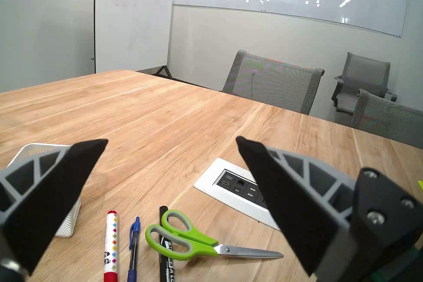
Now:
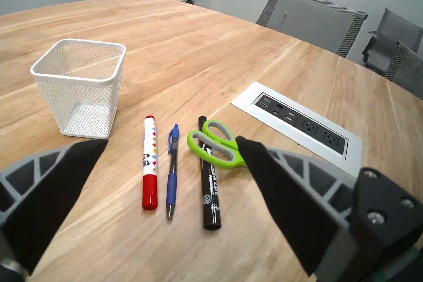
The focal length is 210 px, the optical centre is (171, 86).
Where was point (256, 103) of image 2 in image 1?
[218, 182]
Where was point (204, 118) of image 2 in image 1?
[165, 208]
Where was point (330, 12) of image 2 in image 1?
[288, 73]
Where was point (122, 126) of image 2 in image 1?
[86, 222]
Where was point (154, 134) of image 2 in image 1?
[114, 231]
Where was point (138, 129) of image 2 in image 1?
[101, 225]
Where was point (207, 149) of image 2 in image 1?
[165, 242]
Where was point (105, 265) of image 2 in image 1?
out of view
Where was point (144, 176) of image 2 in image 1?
[105, 274]
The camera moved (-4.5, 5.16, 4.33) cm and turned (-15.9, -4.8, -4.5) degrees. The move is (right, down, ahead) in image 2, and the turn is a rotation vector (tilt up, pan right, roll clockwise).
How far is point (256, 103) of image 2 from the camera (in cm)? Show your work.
In image 1: (218, 182)
Lens distortion: small
With the camera's turn undone = (218, 182) rotated by (15.9, 4.8, 4.5) degrees = (227, 123)
Parallax in x = 227 − 256 = -29 px
Pixels from centre = 227 − 171 = 56 px
Depth = (focal length × move right − pixels from centre × move ahead) ÷ parallax = (210 × (-4.5) − 56 × 4.33) ÷ (-29) = (-945 − 242.48) ÷ (-29) = -1187.48 ÷ (-29) = 40.9 cm
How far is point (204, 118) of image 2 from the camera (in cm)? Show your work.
In image 1: (165, 208)
Lens distortion: too large to triangulate
Depth by eye ≈ 33.2 cm
